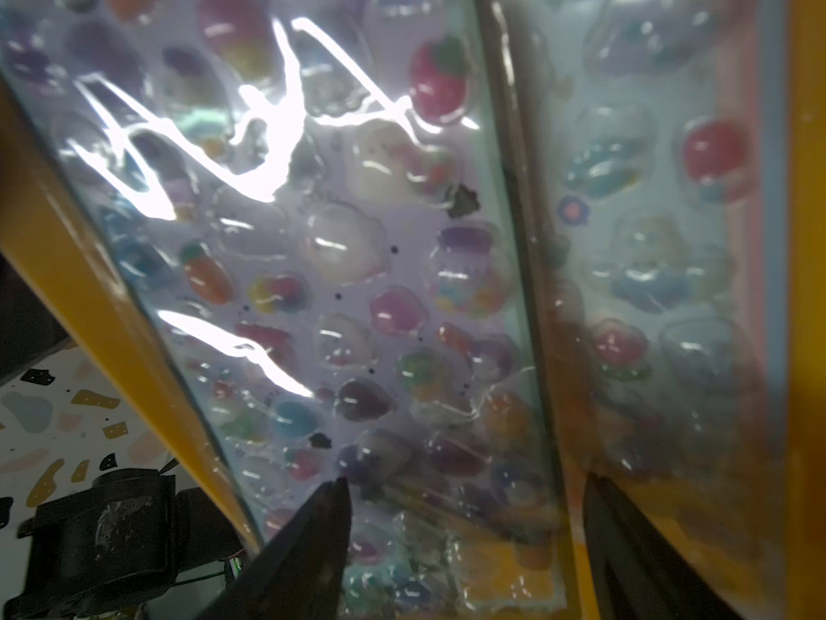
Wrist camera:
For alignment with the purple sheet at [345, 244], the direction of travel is left.
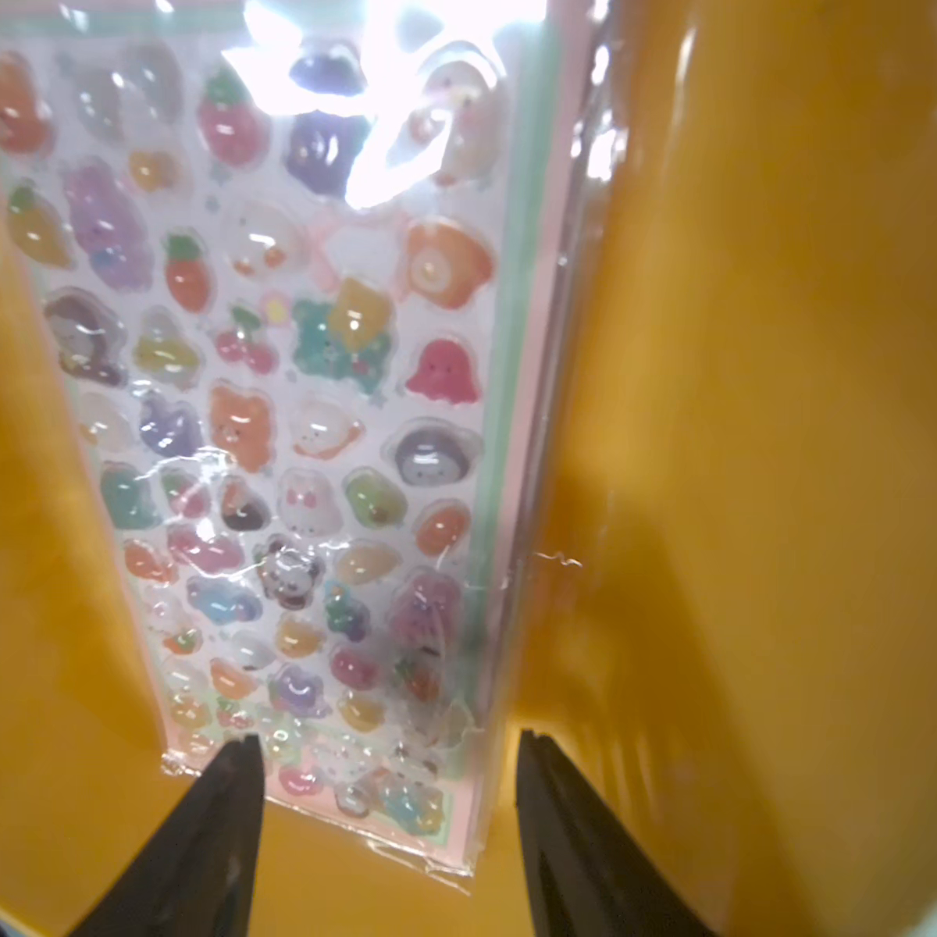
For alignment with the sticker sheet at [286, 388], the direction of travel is left.
